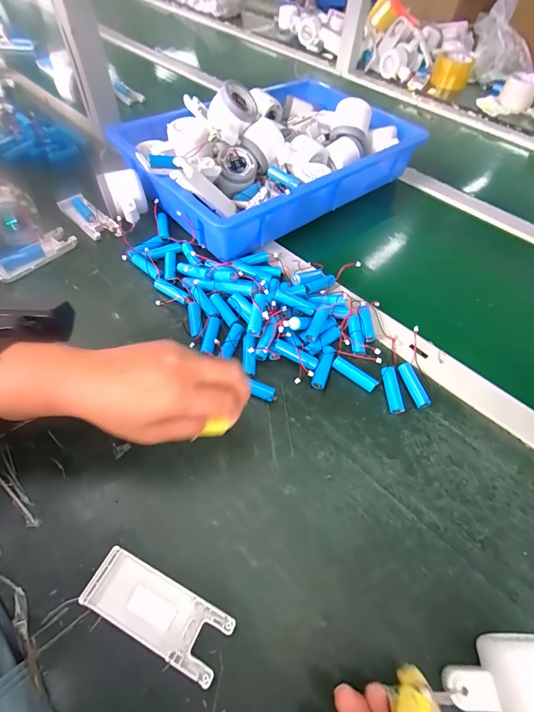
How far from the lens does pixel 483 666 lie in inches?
8.87

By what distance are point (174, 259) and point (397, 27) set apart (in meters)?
0.955

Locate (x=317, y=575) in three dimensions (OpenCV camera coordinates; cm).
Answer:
(4.0, 17.3, 26.7)

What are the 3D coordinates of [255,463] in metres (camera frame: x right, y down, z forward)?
(-0.010, 0.100, 0.316)

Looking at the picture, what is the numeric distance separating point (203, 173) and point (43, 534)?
439mm

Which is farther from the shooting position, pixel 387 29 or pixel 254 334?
pixel 387 29

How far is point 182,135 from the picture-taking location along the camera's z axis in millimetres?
458

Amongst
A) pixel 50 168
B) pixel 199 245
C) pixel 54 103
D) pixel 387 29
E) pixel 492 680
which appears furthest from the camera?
pixel 387 29

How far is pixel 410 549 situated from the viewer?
283 mm

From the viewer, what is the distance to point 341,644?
245 mm

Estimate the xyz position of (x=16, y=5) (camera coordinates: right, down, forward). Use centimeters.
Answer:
(-104.3, -146.1, 141.3)

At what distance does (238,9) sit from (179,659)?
155.1 centimetres

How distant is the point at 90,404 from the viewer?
0.779ft

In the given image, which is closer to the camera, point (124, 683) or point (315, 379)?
point (124, 683)

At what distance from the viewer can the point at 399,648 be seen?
0.801 ft

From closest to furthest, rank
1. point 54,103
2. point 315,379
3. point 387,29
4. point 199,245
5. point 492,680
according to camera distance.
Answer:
1. point 492,680
2. point 315,379
3. point 199,245
4. point 54,103
5. point 387,29

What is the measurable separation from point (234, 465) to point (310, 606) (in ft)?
0.401

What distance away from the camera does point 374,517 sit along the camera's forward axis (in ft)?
0.971

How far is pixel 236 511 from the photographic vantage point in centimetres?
29.2

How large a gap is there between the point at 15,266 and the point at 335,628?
1.693 ft

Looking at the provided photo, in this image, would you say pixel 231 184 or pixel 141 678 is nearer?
pixel 141 678

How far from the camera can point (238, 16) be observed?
1116mm

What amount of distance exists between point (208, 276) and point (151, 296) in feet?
0.243
